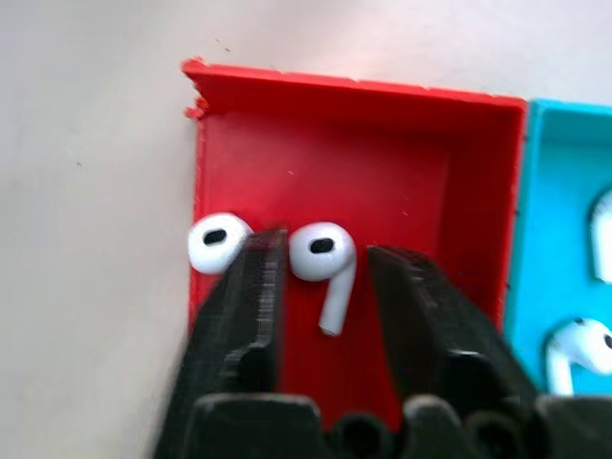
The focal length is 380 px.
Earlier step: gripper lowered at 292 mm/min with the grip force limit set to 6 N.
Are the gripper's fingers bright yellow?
No, the gripper's fingers are black.
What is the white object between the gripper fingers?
It is a white wireless earbud with a short stem.
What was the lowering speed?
292 mm/min
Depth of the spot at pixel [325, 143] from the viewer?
0.103 m.
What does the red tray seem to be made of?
The red tray seems to be made of plastic.
